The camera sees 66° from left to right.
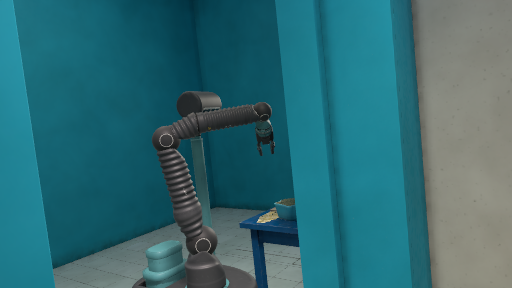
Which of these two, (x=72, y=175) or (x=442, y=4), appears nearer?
(x=442, y=4)

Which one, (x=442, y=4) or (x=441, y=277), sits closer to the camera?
(x=442, y=4)

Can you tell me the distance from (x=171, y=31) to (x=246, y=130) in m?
1.341

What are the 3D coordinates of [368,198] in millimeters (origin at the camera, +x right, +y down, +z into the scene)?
(365, 177, 1282)

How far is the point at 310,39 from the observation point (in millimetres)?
1285

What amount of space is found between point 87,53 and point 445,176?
123.08 inches

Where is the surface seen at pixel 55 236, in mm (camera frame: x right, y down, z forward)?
(-1613, 744, 3174)

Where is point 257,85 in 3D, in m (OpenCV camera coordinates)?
(0.016, -0.618, 4.166)

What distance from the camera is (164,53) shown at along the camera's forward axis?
13.693ft

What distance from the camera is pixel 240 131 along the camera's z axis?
4.375m

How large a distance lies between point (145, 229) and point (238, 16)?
239.7cm

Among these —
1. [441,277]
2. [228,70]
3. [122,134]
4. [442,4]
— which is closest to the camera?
[442,4]

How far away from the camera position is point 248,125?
14.107ft

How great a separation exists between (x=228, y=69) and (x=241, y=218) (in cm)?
162.7

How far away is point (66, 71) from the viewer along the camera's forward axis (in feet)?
10.836

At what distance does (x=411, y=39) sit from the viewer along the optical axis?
134.8 centimetres

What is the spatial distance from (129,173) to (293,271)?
6.356 feet

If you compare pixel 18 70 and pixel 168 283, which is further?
pixel 168 283

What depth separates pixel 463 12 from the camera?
50.18 inches

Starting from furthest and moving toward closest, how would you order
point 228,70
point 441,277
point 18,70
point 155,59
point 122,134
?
point 228,70, point 155,59, point 122,134, point 441,277, point 18,70

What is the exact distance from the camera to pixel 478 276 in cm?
134.4

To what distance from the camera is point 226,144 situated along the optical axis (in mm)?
4516

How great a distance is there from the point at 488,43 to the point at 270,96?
9.539ft
